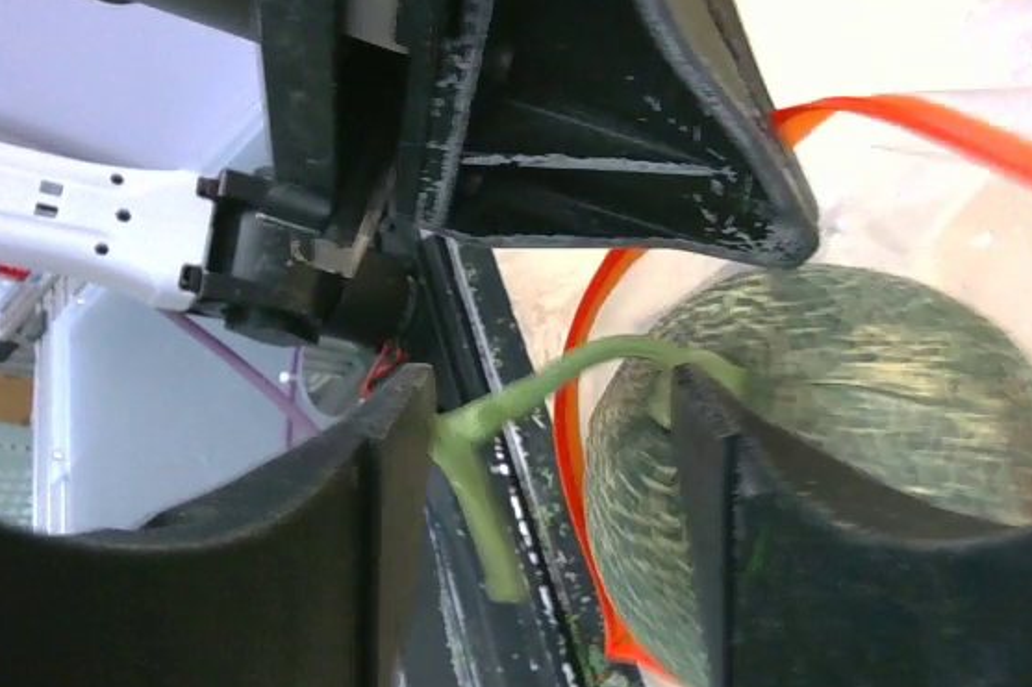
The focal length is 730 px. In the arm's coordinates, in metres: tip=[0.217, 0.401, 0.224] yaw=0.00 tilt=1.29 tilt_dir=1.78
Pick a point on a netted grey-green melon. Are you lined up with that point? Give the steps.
Netted grey-green melon: pixel (864, 362)
Where the gripper would land, going straight down: (562, 379)
Gap right in the picture ≈ 0.053 m
Gap up in the picture ≈ 0.001 m
Picture right, in the arm's axes = (cos(yaw), sin(yaw)) = (cos(0.00), sin(0.00)) = (1.000, 0.000)
Picture up, in the arm's axes = (-sin(yaw), cos(yaw)) = (0.000, 1.000)
Move = gap right × picture right + gap up × picture up = 0.053 × (1.000, 0.000) + 0.001 × (0.000, 1.000) = (0.053, 0.001) m
New position = tip + move = (0.217, 0.401) + (0.053, 0.001) = (0.270, 0.402) m
Length of the move = √(0.053² + 0.001²) = 0.053 m
Lined up (within 0.02 m)? 0.053 ≥ 0.02, so no
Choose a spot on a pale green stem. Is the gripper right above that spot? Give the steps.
Pale green stem: pixel (484, 413)
Where the gripper would land, going straight down: (562, 379)
Gap right in the picture ≈ -0.015 m
Gap up in the picture ≈ -0.007 m
Picture right, in the arm's axes = (cos(yaw), sin(yaw)) = (cos(0.00), sin(0.00)) = (1.000, 0.000)
Picture up, in the arm's axes = (-sin(yaw), cos(yaw)) = (0.000, 1.000)
Move = gap right × picture right + gap up × picture up = -0.015 × (1.000, 0.000) + (-0.007) × (0.000, 1.000) = (-0.015, -0.007) m
New position = tip + move = (0.217, 0.401) + (-0.015, -0.007) = (0.202, 0.394) m
Length of the move = √((-0.015)² + (-0.007)²) = 0.017 m
Lined up (within 0.02 m)? 0.017 < 0.02, so yes
